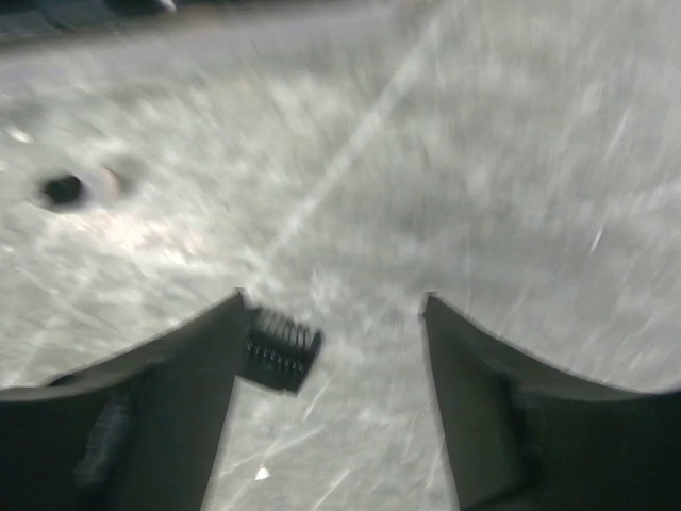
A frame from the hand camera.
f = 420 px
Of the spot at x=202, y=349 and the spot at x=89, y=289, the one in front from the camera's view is the spot at x=202, y=349.
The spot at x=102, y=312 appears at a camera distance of 24 centimetres.
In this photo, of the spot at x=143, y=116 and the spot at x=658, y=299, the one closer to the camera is the spot at x=143, y=116.
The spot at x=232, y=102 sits 22 centimetres from the camera.
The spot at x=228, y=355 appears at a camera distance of 12 centimetres.
